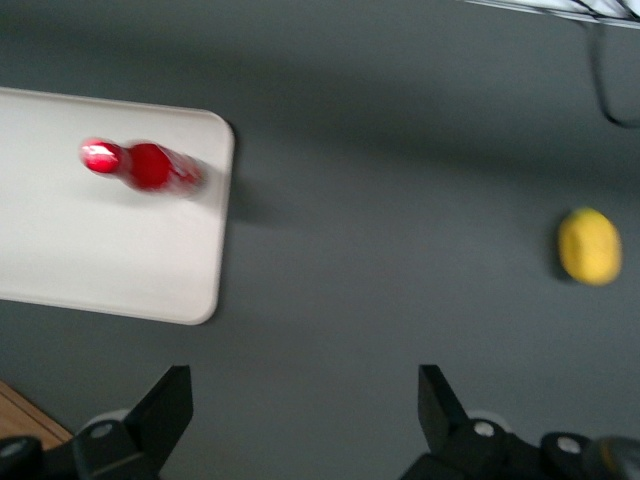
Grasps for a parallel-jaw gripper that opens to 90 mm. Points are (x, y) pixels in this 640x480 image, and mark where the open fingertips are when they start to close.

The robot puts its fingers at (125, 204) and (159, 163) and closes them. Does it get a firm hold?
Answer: No

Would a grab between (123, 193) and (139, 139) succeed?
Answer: Yes

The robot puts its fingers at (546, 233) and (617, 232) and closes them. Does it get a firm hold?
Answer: Yes

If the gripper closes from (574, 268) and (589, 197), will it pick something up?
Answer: No

